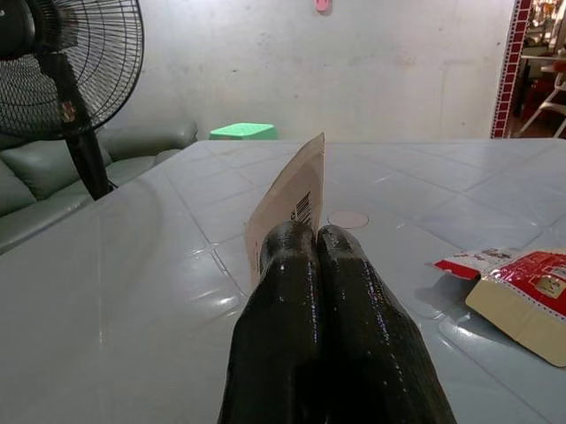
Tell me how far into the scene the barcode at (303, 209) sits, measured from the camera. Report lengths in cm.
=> 13.0 centimeters
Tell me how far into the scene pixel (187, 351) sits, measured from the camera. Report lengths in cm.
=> 25.9 centimeters
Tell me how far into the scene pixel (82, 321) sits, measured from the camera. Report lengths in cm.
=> 29.8 centimeters
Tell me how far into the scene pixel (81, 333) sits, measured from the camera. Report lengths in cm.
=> 28.3 centimeters
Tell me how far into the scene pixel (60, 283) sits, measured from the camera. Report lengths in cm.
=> 35.3 centimeters
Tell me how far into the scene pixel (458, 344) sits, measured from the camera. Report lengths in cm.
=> 24.8 centimeters
